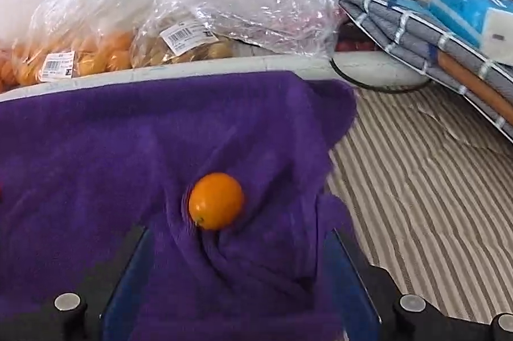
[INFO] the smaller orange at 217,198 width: 36 mm.
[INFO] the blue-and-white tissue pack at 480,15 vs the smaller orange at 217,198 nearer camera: The smaller orange.
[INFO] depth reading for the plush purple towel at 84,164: 267 mm.
